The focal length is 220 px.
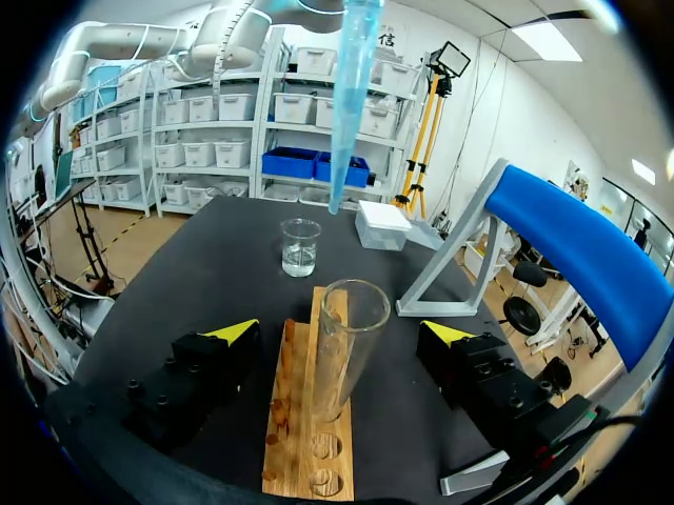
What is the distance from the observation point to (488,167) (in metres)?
2.185

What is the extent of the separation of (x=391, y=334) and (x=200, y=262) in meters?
0.350

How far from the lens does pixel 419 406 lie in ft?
0.668

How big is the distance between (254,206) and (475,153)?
100.43 inches

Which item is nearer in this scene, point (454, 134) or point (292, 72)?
point (292, 72)

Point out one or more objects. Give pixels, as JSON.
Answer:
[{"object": "tube", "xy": [343, 352]}]

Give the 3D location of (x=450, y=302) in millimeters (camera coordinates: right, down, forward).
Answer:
(210, 109, 384)

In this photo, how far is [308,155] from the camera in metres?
2.022

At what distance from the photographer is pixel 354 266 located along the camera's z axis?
1.418 ft

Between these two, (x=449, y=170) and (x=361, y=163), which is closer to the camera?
(x=361, y=163)

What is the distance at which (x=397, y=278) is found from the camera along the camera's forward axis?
42.0 centimetres

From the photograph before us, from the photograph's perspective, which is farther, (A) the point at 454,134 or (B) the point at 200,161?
(A) the point at 454,134

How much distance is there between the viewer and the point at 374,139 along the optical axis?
153.1 centimetres

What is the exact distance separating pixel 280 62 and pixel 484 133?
2283 mm

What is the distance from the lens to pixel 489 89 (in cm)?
166.5

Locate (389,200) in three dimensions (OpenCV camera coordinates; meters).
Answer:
(0.466, -0.448, 2.118)

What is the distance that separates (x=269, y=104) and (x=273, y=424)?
1.820 metres

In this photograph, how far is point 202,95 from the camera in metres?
1.566
